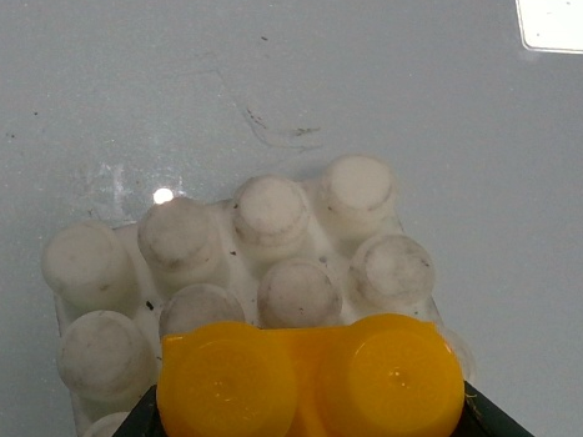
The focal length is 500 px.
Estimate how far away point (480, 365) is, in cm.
17.0
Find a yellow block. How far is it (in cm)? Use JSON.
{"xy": [362, 396], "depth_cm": 8.4}
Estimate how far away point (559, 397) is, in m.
0.17
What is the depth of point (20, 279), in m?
0.18
